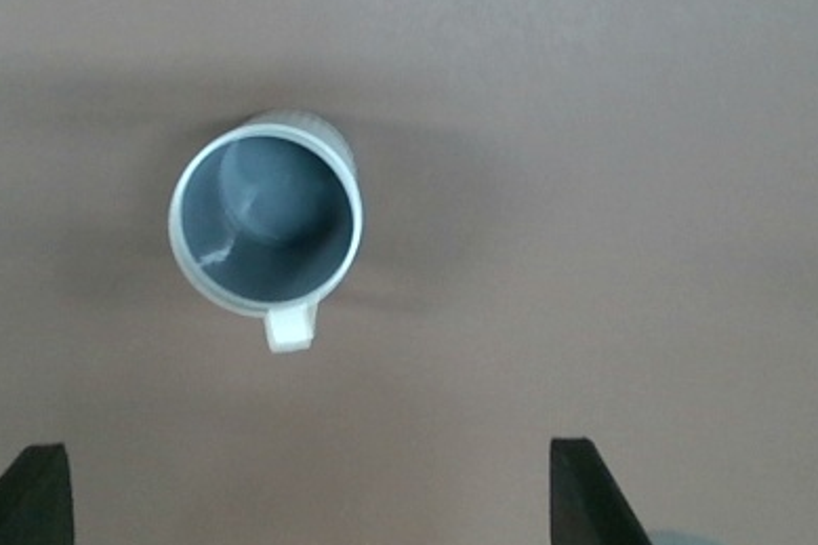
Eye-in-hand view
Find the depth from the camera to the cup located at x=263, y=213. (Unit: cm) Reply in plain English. The cup located at x=263, y=213 appears at a camera distance of 43.5 cm.
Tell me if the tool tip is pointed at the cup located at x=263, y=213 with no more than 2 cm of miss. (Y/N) N
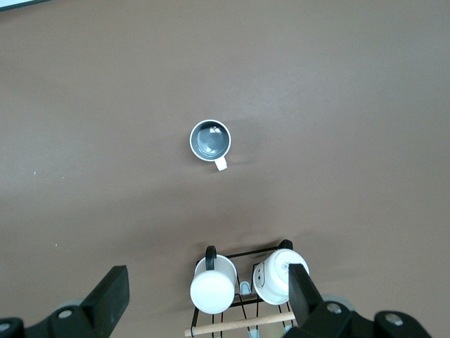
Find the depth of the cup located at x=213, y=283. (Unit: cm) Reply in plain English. The cup located at x=213, y=283 appears at a camera distance of 51.2 cm.
